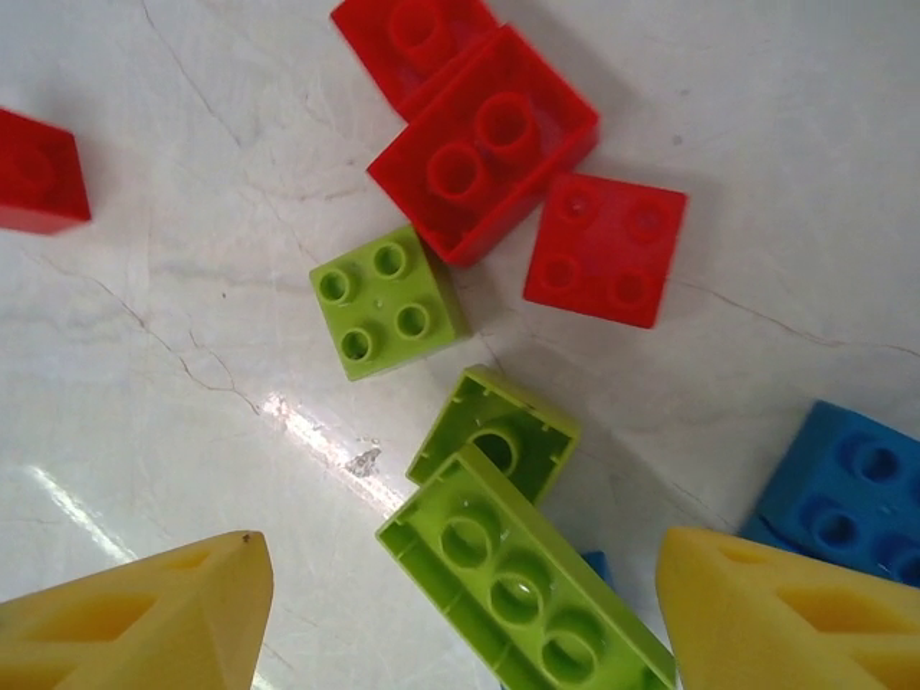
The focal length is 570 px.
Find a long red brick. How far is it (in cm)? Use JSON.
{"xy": [482, 144], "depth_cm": 13.4}
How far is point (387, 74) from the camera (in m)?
0.14
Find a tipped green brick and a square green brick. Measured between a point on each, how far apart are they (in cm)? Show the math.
Tipped green brick: pixel (496, 439), depth ≈ 13.9 cm
Square green brick: pixel (388, 302), depth ≈ 14.3 cm
Difference across the image ≈ 4.3 cm
Depth difference = 14.3 - 13.9 = 0.4 cm
Distance = sqrt(difference across the image^2 + depth difference^2) = sqrt(4.3^2 + 0.4^2) = 4.3 cm
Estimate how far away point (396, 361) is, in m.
0.14
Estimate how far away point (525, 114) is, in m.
0.13
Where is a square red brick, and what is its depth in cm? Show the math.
Position in the image: (604, 249)
Edges: (589, 314), (621, 181)
Span in the image = sqrt((621 - 589)^2 + (314 - 181)^2) = 137 px
Physical span ≈ 3.1 cm
Depth = focal length * physical span / span in the image = 570 * 3.1 / 137 = 12.9 cm
